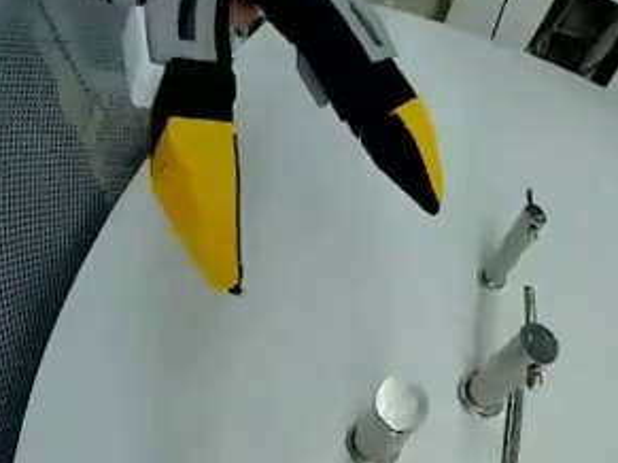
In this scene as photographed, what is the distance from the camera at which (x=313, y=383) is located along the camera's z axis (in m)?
0.212

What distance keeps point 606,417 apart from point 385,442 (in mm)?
145

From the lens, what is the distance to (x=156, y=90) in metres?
0.125

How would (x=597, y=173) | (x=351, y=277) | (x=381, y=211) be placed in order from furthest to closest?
(x=597, y=173), (x=381, y=211), (x=351, y=277)

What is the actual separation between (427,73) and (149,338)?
1.105 feet

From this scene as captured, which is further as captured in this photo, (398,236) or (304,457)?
(398,236)

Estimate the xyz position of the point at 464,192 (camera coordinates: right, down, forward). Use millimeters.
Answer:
(109, -29, 306)

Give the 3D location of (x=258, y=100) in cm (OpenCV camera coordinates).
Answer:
(-4.6, -10.3, 35.1)

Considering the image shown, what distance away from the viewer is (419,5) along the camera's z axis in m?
2.339

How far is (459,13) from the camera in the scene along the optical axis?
1.806 m

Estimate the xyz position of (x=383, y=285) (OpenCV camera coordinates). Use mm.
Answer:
(42, 31, 250)

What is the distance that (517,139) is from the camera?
359 mm

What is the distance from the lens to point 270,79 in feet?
1.222

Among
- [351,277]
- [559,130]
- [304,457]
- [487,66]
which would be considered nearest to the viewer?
[304,457]

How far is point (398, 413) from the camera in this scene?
14.1 cm

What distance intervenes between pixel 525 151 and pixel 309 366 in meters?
0.264

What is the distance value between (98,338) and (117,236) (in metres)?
0.065

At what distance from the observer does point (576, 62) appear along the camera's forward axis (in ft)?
6.575

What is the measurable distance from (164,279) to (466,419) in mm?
179

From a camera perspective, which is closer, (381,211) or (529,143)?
(381,211)

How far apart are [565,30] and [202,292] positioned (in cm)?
247.9

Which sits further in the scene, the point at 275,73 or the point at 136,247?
the point at 275,73

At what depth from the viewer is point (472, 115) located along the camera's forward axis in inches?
14.60
